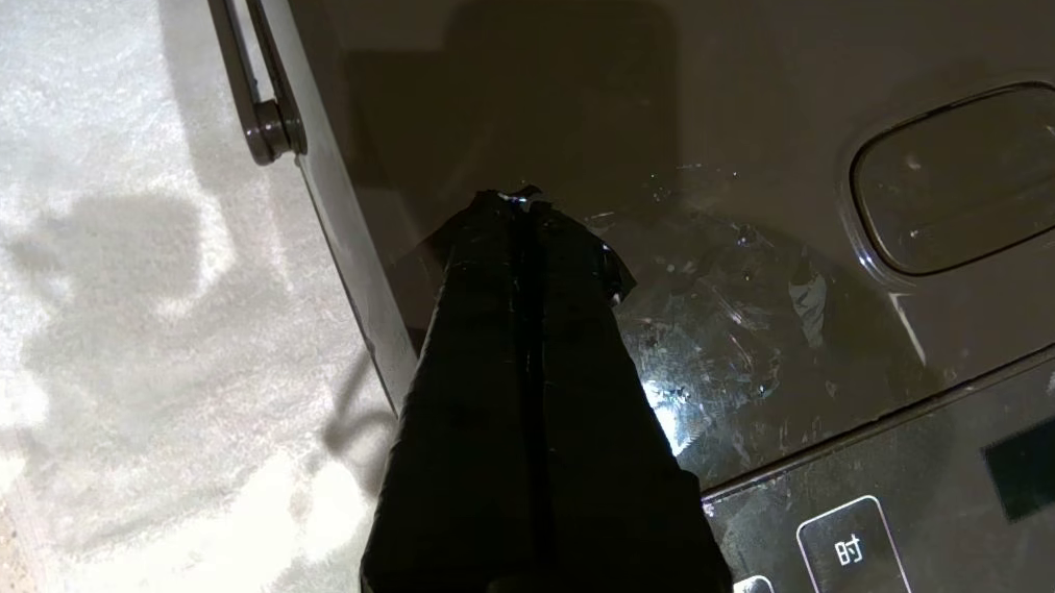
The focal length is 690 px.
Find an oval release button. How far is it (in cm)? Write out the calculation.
Pixel: (1012, 129)
Edges: (948, 106), (1000, 249)
Apparent size = sqrt((1000 - 948)^2 + (249 - 106)^2) = 152 px
True size ≈ 4.0 cm
Depth = focal length * true size / apparent size = 690 * 4.0 / 152 = 18.2 cm
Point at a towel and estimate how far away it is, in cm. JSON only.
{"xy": [173, 390], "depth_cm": 33.2}
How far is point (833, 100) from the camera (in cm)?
17.7
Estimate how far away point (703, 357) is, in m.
0.153
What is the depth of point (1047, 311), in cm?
14.1
